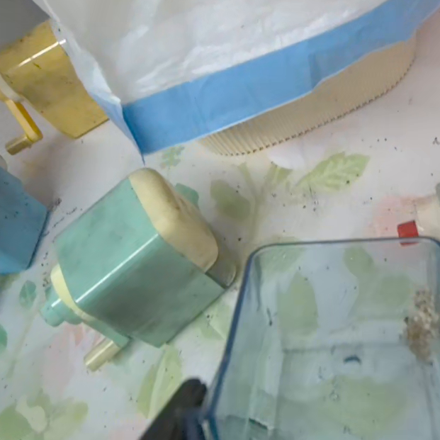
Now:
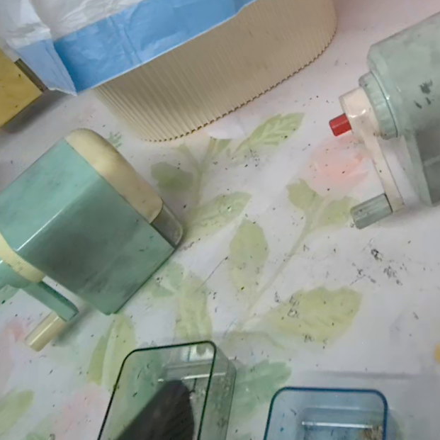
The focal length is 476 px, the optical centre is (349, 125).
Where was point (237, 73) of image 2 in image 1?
[305, 104]
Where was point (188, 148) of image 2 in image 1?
[248, 170]
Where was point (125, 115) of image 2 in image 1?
hidden
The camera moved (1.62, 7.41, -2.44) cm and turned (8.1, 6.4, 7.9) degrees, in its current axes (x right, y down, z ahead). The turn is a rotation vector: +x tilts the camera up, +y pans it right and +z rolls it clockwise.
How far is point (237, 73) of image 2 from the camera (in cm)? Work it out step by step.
Match in image 1: (305, 104)
Lens distortion: small
With the camera's turn undone = (305, 104) rotated by (-8.1, -6.4, -7.9) degrees = (252, 182)
Shift in y = 182 - 73 = 109 px
Pixels from centre = 182 - 125 = 57 px
Depth = (focal length * move down - pixels from centre * move ahead) / shift = (476 * 7.41 - 57 * (-2.44)) / 109 = (3527.16 - (-139.08)) / 109 = 3666.24 / 109 = 33.6 cm
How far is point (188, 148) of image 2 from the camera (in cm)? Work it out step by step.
Match in image 1: (248, 170)
Lens distortion: small
With the camera's turn undone = (248, 170) rotated by (-8.1, -6.4, -7.9) degrees = (200, 260)
Shift in y = 260 - 148 = 112 px
Pixels from centre = 260 - 125 = 135 px
Depth = (focal length * move down - pixels from centre * move ahead) / shift = (476 * 7.41 - 135 * (-2.44)) / 112 = (3527.16 - (-329.4)) / 112 = 3856.56 / 112 = 34.4 cm
